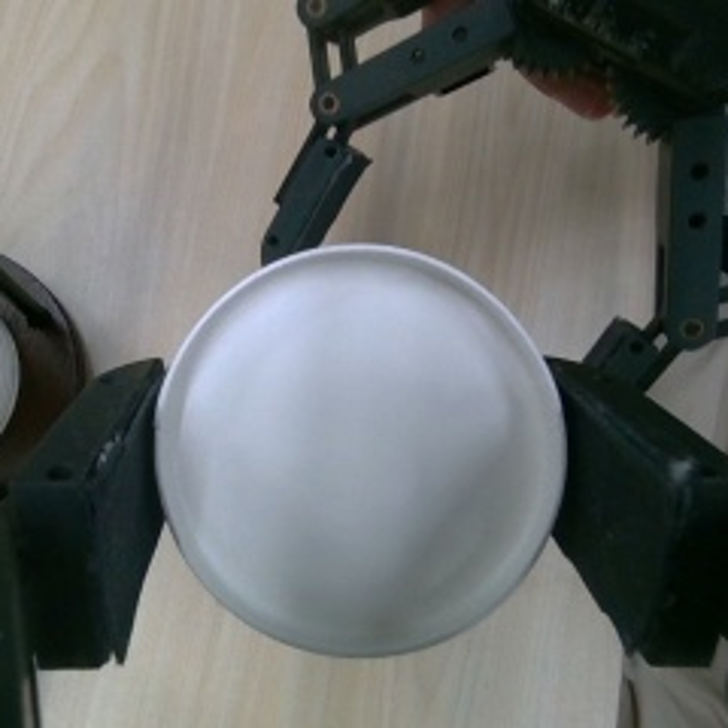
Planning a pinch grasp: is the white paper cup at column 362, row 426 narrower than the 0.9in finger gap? no
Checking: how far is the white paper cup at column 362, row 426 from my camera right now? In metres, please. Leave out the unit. 0.087
